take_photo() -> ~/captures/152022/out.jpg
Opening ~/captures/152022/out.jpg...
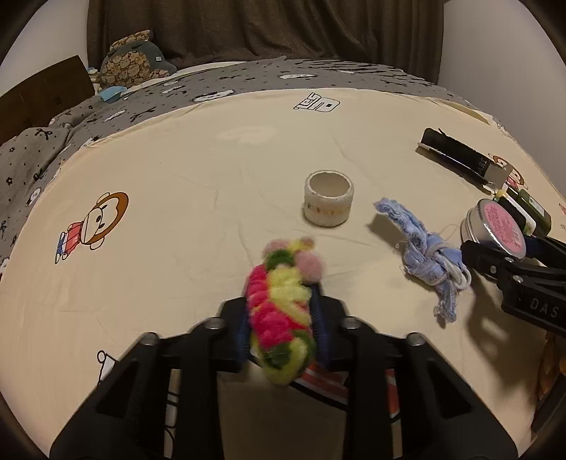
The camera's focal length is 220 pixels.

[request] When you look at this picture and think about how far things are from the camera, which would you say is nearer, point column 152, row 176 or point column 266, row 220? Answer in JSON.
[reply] {"estimate": "point column 266, row 220"}
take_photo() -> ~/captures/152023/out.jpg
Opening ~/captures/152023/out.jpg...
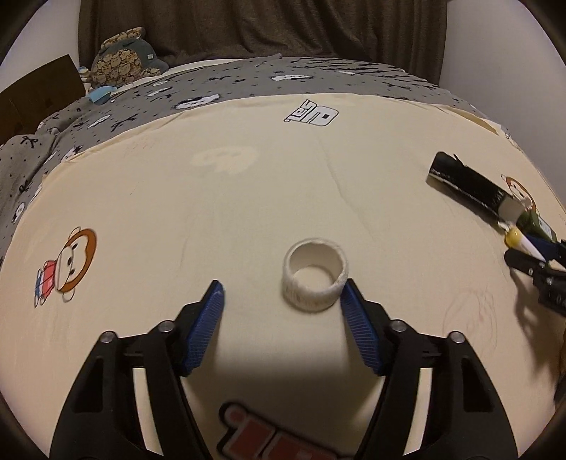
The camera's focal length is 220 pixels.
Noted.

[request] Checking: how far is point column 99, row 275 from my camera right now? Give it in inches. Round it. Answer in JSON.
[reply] {"estimate_in": 5}
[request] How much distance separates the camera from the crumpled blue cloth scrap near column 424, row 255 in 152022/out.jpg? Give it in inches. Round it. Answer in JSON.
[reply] {"estimate_in": 4}
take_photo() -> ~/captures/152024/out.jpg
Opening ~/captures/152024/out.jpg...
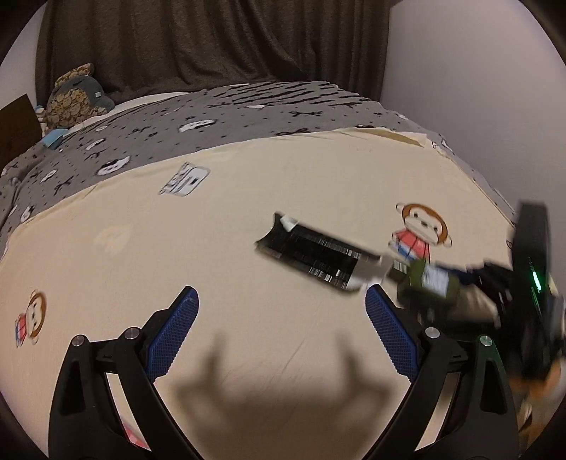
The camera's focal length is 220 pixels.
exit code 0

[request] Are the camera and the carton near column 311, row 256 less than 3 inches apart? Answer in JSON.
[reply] {"estimate": false}
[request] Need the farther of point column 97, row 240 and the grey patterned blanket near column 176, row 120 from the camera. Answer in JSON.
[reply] {"estimate": "grey patterned blanket near column 176, row 120"}
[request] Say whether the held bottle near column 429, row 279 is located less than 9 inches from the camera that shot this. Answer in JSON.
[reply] {"estimate": true}
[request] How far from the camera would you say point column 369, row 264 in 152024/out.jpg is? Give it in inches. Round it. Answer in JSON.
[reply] {"estimate_in": 8}
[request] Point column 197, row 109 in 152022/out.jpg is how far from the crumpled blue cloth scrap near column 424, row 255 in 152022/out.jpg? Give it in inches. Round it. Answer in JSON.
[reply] {"estimate_in": 16}
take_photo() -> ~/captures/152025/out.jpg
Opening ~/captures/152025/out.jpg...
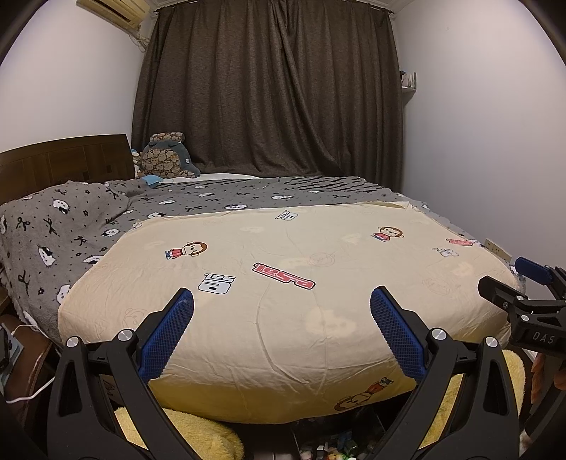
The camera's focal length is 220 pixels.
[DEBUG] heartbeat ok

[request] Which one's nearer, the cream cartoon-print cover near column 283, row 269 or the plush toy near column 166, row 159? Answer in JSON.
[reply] {"estimate": "cream cartoon-print cover"}
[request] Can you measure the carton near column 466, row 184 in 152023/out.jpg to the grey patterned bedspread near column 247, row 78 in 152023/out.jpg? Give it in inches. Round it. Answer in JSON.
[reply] {"estimate_in": 20}
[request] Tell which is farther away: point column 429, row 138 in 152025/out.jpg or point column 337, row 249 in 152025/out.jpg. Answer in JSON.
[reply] {"estimate": "point column 429, row 138 in 152025/out.jpg"}
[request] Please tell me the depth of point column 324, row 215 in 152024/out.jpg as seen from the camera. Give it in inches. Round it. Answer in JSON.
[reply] {"estimate_in": 10}
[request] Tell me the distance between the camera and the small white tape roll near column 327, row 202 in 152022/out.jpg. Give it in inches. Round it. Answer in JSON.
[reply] {"estimate_in": 5}
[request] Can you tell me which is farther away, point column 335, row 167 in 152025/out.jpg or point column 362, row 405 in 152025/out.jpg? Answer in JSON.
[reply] {"estimate": "point column 335, row 167 in 152025/out.jpg"}
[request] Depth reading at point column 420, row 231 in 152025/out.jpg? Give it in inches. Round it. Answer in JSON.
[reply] {"estimate_in": 25}
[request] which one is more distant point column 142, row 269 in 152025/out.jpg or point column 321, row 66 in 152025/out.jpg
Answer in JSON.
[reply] {"estimate": "point column 321, row 66 in 152025/out.jpg"}
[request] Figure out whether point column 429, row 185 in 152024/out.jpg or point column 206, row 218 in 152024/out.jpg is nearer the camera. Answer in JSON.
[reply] {"estimate": "point column 206, row 218 in 152024/out.jpg"}
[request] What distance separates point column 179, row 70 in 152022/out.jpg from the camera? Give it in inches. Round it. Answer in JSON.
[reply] {"estimate_in": 40}
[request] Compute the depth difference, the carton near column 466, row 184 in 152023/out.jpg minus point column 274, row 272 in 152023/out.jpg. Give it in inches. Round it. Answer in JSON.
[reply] {"estimate_in": 1}
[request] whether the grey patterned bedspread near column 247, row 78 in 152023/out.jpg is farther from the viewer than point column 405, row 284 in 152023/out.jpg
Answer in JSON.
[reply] {"estimate": true}
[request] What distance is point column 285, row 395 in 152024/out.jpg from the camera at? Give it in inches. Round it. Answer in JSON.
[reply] {"estimate_in": 5}
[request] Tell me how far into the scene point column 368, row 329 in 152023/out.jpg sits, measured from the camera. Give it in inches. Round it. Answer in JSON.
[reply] {"estimate_in": 3}
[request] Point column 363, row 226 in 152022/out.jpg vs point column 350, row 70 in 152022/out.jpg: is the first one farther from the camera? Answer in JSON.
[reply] {"estimate": false}
